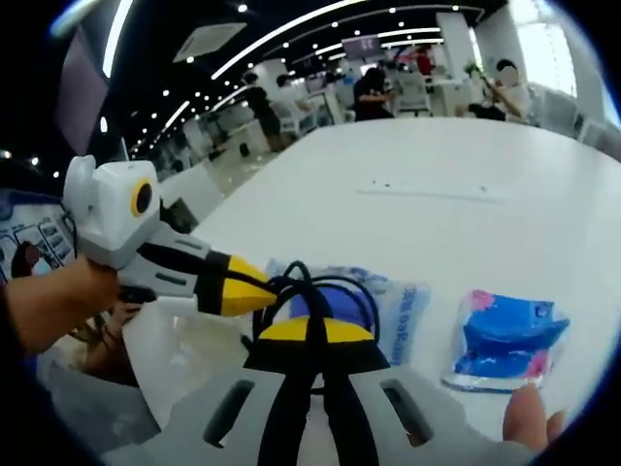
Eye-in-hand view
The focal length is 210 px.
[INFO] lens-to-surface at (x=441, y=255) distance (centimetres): 22.9
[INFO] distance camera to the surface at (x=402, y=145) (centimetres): 52.8
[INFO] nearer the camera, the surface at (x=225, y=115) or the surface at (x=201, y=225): surface at (x=201, y=225)
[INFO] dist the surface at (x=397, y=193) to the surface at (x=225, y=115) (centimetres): 527.5
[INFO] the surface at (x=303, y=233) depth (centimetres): 36.4
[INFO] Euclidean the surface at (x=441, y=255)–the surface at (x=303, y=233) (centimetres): 23.0
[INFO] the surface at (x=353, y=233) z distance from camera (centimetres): 32.0
